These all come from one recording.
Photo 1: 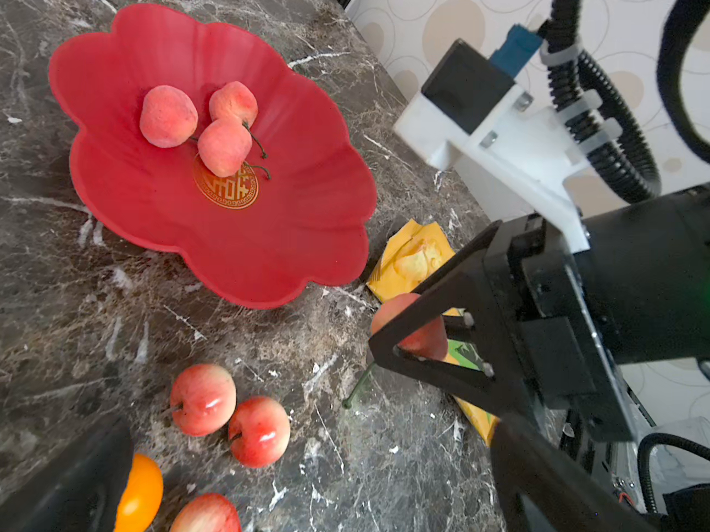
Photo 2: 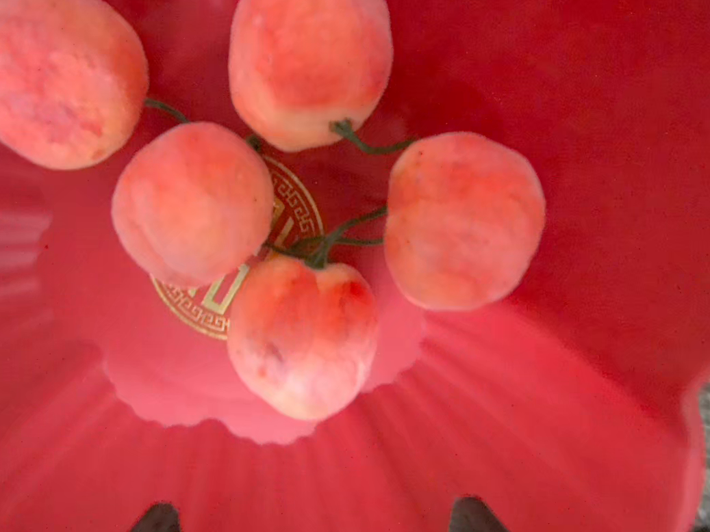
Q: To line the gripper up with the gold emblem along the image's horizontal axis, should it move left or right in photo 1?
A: left
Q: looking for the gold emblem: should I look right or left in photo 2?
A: left
